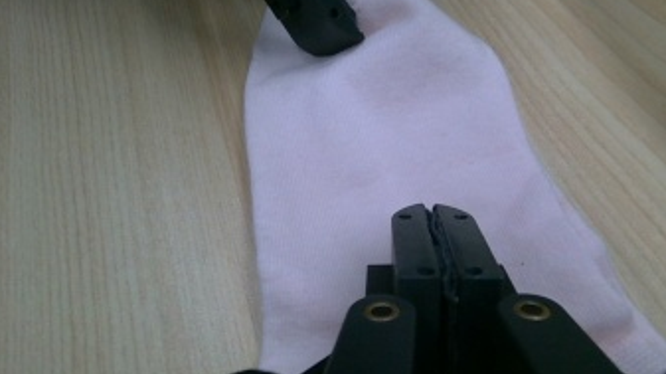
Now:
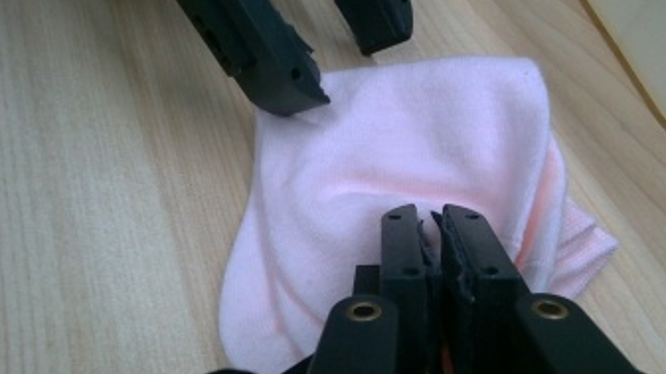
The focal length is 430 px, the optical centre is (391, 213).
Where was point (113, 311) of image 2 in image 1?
out of view
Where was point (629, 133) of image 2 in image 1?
out of view
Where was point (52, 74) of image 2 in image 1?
[157, 150]
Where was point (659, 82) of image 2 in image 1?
out of view
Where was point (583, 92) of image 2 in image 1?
out of view
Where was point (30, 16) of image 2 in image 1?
[138, 93]
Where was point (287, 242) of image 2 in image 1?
hidden
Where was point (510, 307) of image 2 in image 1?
on the gripper
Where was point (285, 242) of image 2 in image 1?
hidden
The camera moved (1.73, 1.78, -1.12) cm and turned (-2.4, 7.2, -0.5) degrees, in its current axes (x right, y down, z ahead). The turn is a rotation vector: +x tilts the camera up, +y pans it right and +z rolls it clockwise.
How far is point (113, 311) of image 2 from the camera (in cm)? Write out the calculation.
In image 1: out of view, so can't triangulate
Depth by eye ≈ 10.5 cm
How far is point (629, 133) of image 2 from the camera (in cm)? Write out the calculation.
In image 1: out of view, so can't triangulate
Depth by eye ≈ 15.2 cm
